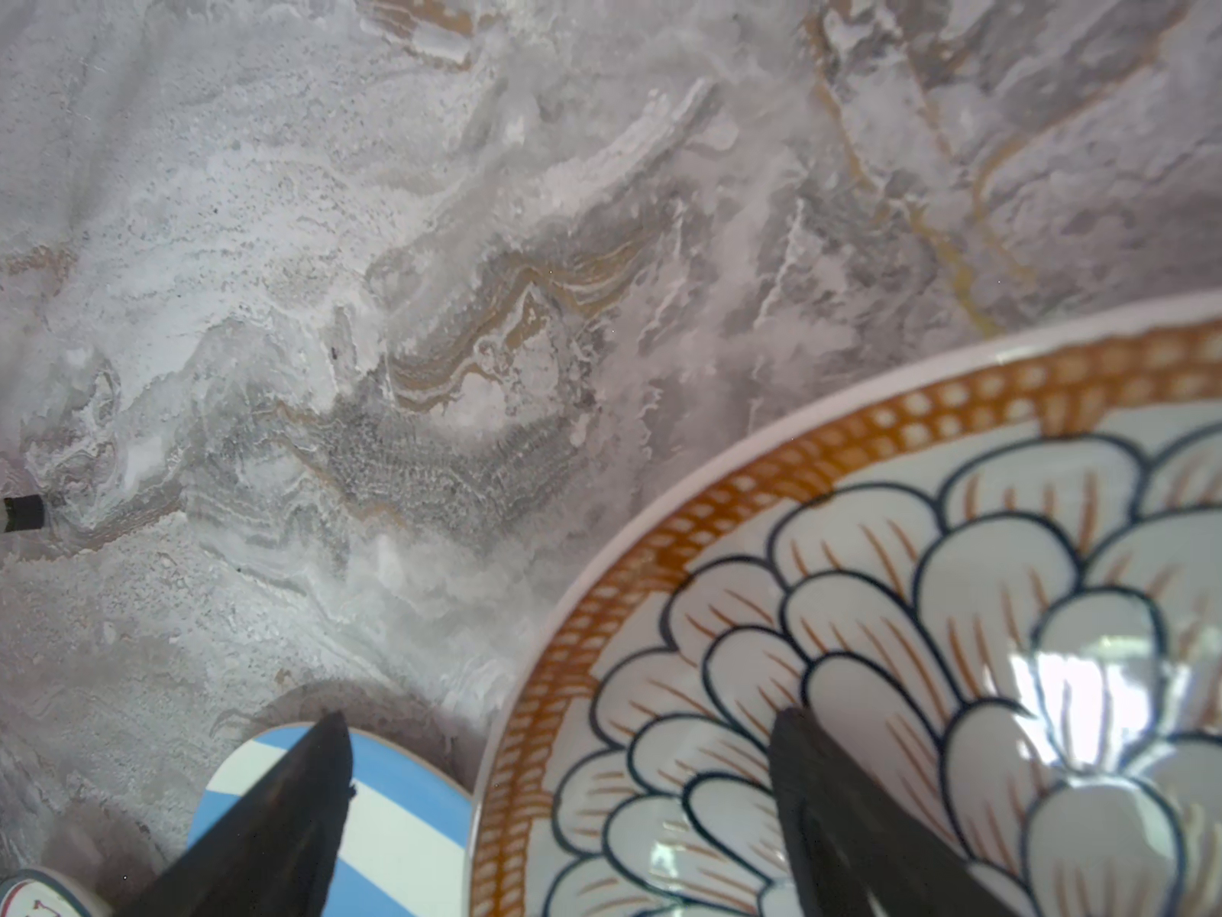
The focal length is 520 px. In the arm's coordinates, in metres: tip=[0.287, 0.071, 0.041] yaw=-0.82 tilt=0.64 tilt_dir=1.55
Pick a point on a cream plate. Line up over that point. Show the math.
Cream plate: at (979, 562)
Going straight down, the gripper lands at: (552, 741)
Offset right in the image ≈ 0.065 m
Offset up in the image ≈ 0.035 m
Image right, in the arm's axes = (cos(yaw), sin(yaw)) = (cos(-0.82), sin(-0.82)) = (0.682, -0.731)
Image up, in the arm's axes = (-sin(yaw), cos(yaw)) = (0.731, 0.682)
Move = offset right · image right + offset up · image up = 0.065 · (0.682, -0.731) + 0.035 · (0.731, 0.682) = (0.070, -0.024) m
Goal = tip + move = (0.287, 0.071) + (0.070, -0.024) = (0.357, 0.047) m
Length of the move = √(0.070² + (-0.024)²) = 0.074 m
Already lined up (within 0.02 m)? 0.074 ≥ 0.02, so no
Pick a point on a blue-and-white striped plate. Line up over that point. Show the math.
Blue-and-white striped plate: at (399, 864)
Going straight down, the gripper lands at: (552, 741)
Offset right in the image ≈ -0.066 m
Offset up in the image ≈ -0.066 m
Image right, in the arm's axes = (cos(yaw), sin(yaw)) = (cos(-0.82), sin(-0.82)) = (0.682, -0.731)
Image up, in the arm's axes = (-sin(yaw), cos(yaw)) = (0.731, 0.682)
Move = offset right · image right + offset up · image up = -0.066 · (0.682, -0.731) + (-0.066) · (0.731, 0.682) = (-0.093, 0.003) m
Goal = tip + move = (0.287, 0.071) + (-0.093, 0.003) = (0.194, 0.074) m
Length of the move = √((-0.093)² + 0.003²) = 0.093 m
Already lined up (within 0.02 m)? 0.093 ≥ 0.02, so no
